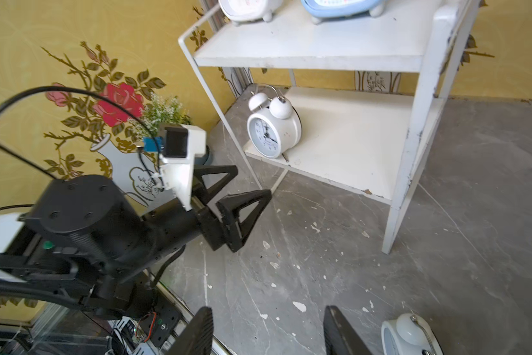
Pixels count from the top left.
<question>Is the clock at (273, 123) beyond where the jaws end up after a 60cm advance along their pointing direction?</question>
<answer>Nope</answer>
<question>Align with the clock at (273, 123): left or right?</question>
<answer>Right</answer>
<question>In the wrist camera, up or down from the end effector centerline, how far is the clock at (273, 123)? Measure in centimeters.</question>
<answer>Up by 3.1cm</answer>
